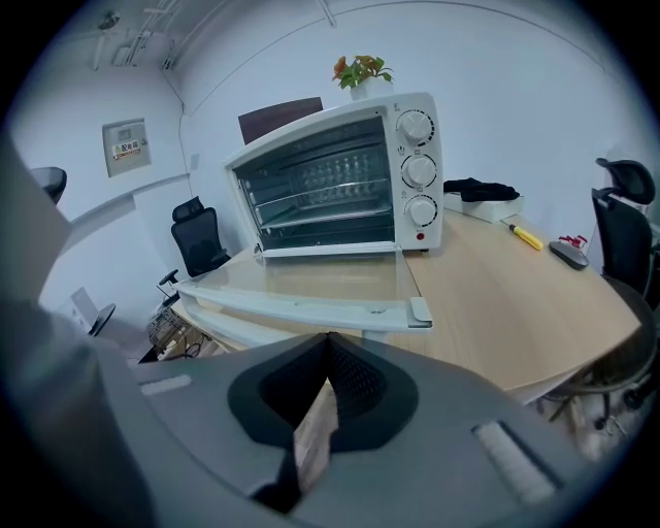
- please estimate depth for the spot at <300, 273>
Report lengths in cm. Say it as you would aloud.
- Thirty-two centimetres.
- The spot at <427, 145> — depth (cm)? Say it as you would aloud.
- Seventeen centimetres.
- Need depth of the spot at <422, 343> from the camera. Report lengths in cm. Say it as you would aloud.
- Fourteen centimetres.
